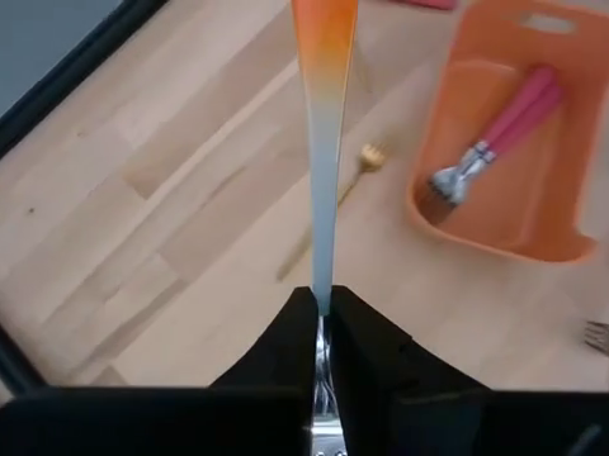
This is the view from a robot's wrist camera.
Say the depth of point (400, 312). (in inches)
14.9
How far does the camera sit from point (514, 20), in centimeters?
34.9
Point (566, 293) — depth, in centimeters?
37.9
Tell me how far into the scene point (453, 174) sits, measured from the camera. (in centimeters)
38.4
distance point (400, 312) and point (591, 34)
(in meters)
0.275
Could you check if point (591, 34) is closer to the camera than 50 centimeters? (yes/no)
Yes.
